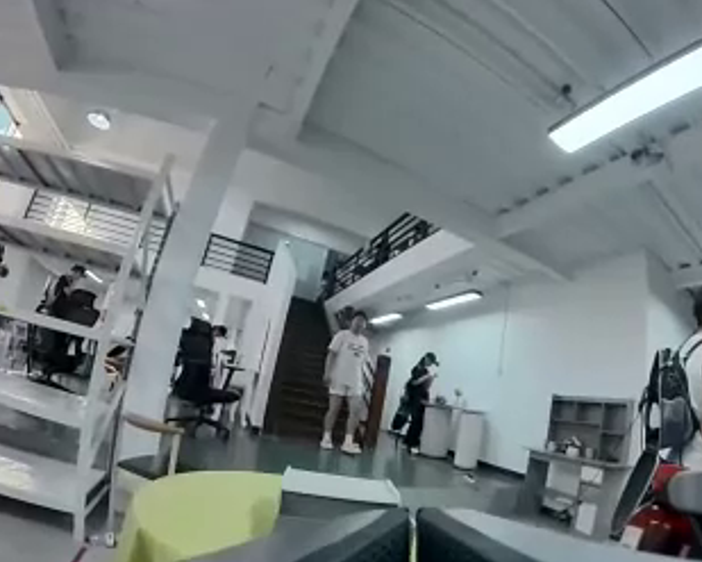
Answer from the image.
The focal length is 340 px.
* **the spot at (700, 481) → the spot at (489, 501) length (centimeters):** 321
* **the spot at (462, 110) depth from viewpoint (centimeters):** 212
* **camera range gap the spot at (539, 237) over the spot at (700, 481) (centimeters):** 304
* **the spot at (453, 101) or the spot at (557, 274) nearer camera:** spot at (453, 101)
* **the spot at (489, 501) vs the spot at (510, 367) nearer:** spot at (489, 501)
